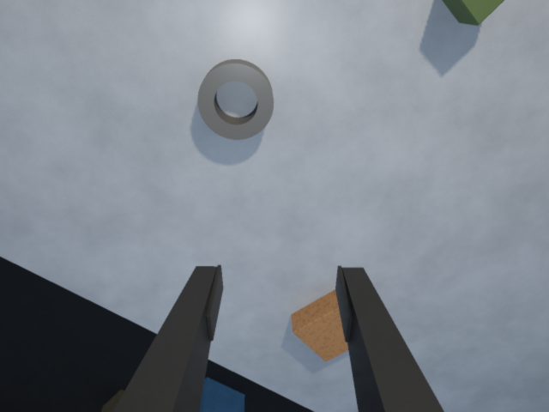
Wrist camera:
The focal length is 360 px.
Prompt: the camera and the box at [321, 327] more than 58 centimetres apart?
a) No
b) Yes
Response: a

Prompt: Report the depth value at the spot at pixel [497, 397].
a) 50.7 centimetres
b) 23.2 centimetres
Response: a

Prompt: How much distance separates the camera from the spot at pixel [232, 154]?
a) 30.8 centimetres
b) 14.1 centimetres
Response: a

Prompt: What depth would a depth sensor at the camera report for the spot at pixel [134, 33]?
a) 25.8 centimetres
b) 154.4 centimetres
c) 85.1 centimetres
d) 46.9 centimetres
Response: a

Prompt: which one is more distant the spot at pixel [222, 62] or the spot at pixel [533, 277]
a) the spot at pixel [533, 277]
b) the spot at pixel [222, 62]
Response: a

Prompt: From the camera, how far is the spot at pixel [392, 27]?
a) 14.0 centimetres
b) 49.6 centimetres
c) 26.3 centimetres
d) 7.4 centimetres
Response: c

